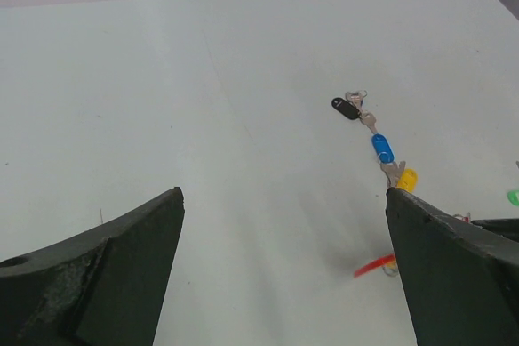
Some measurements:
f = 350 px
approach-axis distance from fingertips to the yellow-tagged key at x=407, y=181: 191 mm.
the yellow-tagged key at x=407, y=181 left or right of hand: Right.
